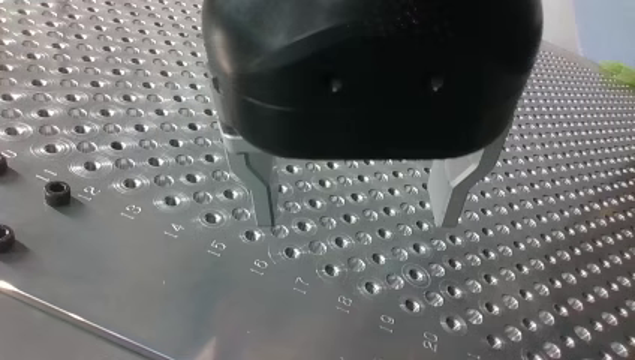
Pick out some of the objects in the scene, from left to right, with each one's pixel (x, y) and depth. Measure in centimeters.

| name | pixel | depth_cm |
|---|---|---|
| black socket head screw | [6, 234] | 16.6 |
| black socket head screw | [57, 194] | 18.4 |

